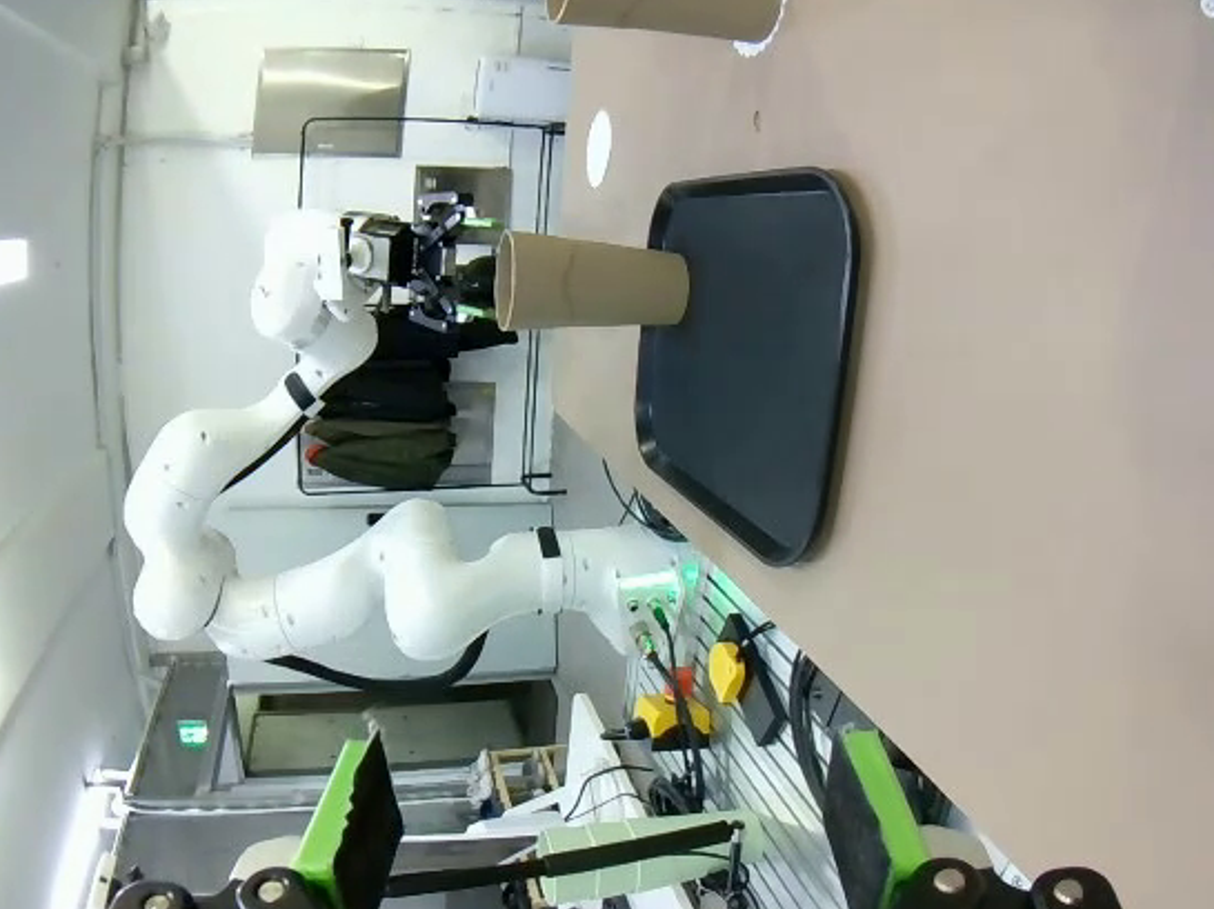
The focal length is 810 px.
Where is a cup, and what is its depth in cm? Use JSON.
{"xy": [556, 281], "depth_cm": 62.9}
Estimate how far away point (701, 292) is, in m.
0.648
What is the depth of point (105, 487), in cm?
369.8
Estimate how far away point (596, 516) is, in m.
3.860
